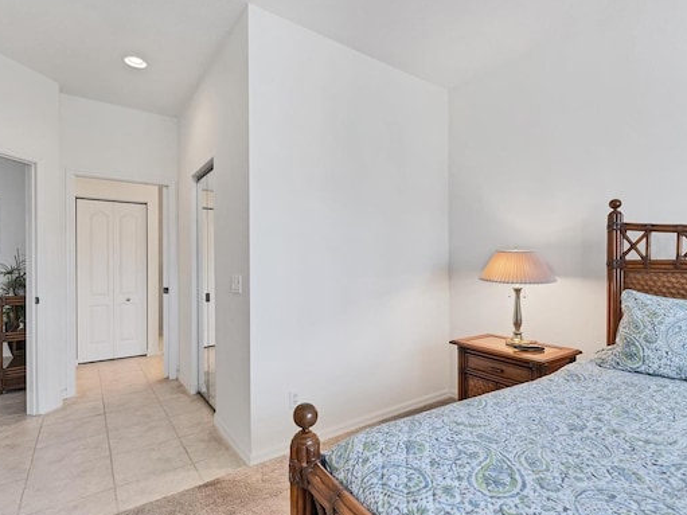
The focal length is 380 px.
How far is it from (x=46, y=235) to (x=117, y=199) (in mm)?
1749

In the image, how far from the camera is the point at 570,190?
103 inches

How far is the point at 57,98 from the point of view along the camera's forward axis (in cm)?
343

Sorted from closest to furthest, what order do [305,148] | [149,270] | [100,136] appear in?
[305,148] < [100,136] < [149,270]

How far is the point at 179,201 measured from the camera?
13.5 feet

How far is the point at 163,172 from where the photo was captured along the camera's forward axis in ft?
13.5

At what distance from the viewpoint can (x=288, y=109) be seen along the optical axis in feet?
8.32

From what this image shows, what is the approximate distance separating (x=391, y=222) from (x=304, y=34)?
4.83 feet

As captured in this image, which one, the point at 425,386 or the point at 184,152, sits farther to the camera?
the point at 184,152

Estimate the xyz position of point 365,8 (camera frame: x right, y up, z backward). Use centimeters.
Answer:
(13, 155, -241)

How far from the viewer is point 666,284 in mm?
2057

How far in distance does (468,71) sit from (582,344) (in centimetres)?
227

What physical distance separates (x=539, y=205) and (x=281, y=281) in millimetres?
1942

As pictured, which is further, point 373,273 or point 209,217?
point 209,217

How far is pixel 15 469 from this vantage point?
2311 millimetres

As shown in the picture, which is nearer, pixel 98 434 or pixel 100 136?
pixel 98 434

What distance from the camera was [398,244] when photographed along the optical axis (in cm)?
313

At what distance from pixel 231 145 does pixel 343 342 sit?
5.20ft

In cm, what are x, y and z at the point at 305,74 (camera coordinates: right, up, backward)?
(-26, 124, -262)

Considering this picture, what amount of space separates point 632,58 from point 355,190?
1.88m

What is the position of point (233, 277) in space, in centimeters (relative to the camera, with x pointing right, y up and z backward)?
(-74, -14, -259)

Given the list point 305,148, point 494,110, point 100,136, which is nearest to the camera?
point 305,148

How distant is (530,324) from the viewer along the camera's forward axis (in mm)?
2875
